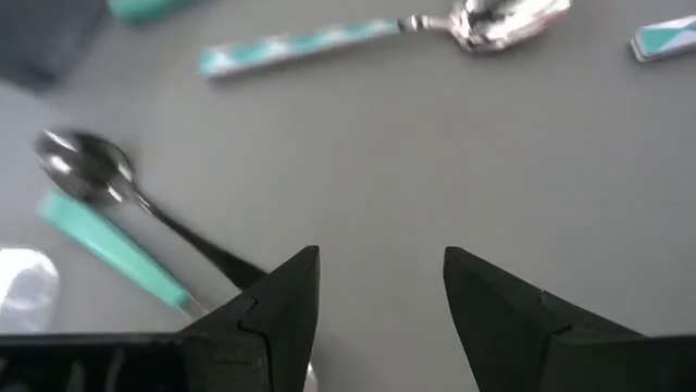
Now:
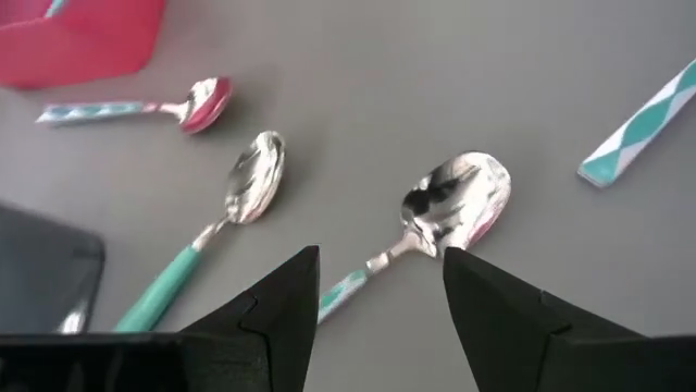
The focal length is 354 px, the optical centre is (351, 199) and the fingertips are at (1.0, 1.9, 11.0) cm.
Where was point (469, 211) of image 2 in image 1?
[514, 20]
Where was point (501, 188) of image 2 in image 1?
[554, 10]
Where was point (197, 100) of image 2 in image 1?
out of view
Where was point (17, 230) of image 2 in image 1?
out of view
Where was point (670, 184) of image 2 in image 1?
out of view
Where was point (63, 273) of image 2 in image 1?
out of view
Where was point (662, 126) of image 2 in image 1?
out of view
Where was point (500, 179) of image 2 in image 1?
[557, 3]
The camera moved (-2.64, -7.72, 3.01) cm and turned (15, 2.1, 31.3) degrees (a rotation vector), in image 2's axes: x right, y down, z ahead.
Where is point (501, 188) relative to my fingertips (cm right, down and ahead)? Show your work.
In image 1: (554, 10)
Lens distortion: small
With the camera's turn undone = (554, 10) rotated by (-15, -2.1, -31.3) degrees = (427, 53)
Parallax in y = 53 − 188 = -135 px
Pixels from centre = 53 − 199 = -146 px
Depth = (focal length × move down − pixels from centre × move ahead) / parallax = (354 × (-7.72) − (-146) × 3.01) / (-135) = (-2732.88 − (-439.46)) / (-135) = -2293.42 / (-135) = 17.0 cm
Right of the camera = (x − centre x) × depth / focal length = (501 − 351) × 17.0 / 354 = 7.2 cm
Down from the camera = (y − centre y) × depth / focal length = (188 − 199) × 17.0 / 354 = -0.5 cm
From the fingertips = (right, down, depth) − fingertips = (7.2, -0.5, 17.0) − (1.0, 1.9, 11.0) = (6.2, -2.4, 6.0) cm
Is that point where the fingertips would close? no
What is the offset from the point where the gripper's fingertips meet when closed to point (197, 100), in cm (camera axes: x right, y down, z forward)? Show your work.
In image 1: out of view, so can't triangulate
Depth ≈ 23.9 cm
Right of the camera = (x − centre x) × depth / focal length = (197 − 351) × 23.9 / 354 = -10.4 cm
Down from the camera = (y − centre y) × depth / focal length = (100 − 199) × 23.9 / 354 = -6.7 cm
From the fingertips = (right, down, depth) − fingertips = (-10.4, -6.7, 23.9) − (1.0, 1.9, 11.0) = (-11.4, -8.6, 12.9) cm
Is that point where the fingertips would close? no
